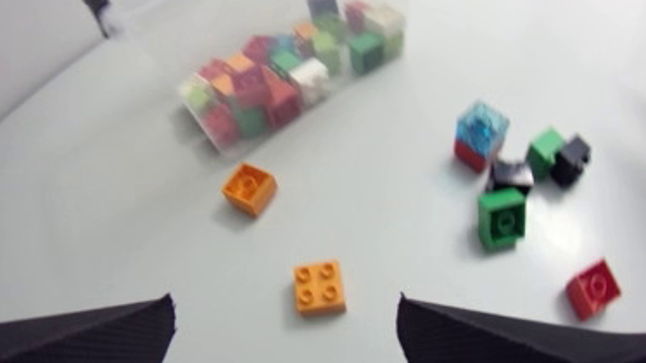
grip width for the orange brick ... 3.2 centimeters.
lens-to-orange brick distance ... 25.5 centimeters.
